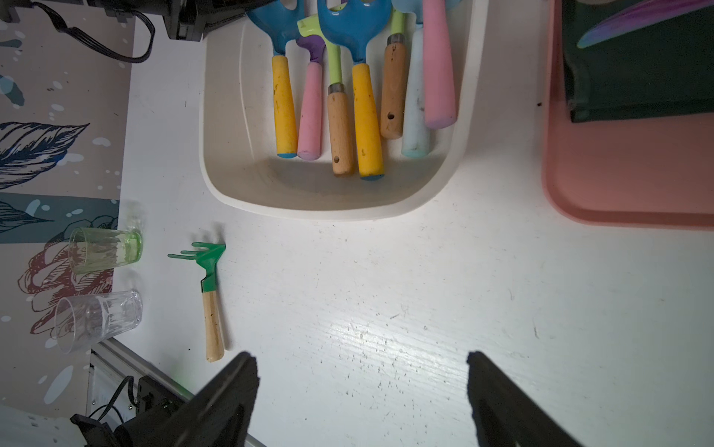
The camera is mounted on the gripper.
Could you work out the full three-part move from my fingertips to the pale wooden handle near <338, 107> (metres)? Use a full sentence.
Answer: Reaching the pale wooden handle near <338, 107> means the fingers travel 0.022m to the left, 0.070m up and 0.218m forward.
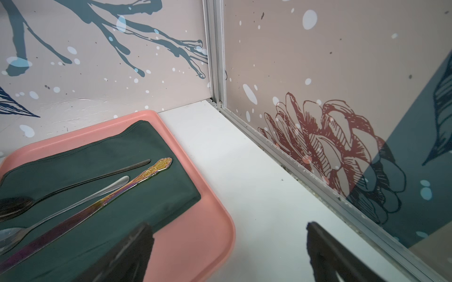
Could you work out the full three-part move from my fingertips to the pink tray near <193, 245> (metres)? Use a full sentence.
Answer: Reaching the pink tray near <193, 245> means the fingers travel 0.039m to the left, 0.099m down and 0.052m forward.
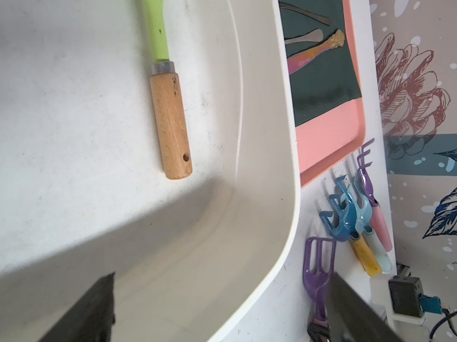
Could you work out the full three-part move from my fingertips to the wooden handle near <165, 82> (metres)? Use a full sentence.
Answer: Reaching the wooden handle near <165, 82> means the fingers travel 0.042m to the left, 0.028m up and 0.138m forward.
